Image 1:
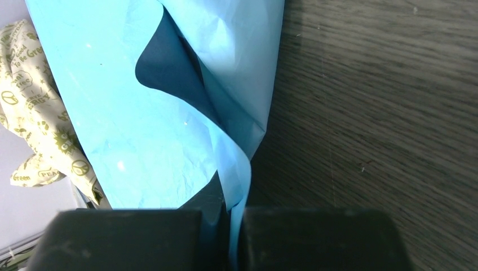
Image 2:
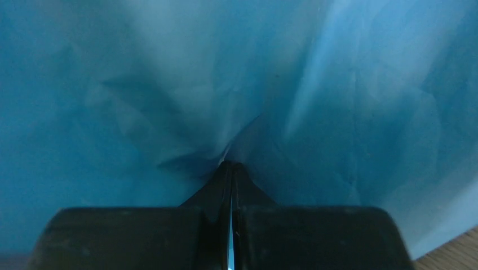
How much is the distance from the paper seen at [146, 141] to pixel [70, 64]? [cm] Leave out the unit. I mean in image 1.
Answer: 7.5
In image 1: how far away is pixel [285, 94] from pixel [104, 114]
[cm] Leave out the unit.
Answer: 12.9
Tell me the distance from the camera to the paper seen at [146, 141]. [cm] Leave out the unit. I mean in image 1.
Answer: 16.3
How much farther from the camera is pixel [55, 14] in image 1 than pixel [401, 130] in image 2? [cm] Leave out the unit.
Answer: 7.0
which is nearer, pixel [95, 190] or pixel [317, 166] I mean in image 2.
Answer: pixel [317, 166]
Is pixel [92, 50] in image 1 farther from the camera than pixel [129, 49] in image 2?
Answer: Yes
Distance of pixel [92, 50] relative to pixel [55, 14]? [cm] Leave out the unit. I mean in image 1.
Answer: 3.5
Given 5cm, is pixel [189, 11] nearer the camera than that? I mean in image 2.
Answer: No
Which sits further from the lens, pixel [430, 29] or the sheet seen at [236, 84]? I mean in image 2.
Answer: sheet seen at [236, 84]
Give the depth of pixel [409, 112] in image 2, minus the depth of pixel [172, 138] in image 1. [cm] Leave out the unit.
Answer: -6.7
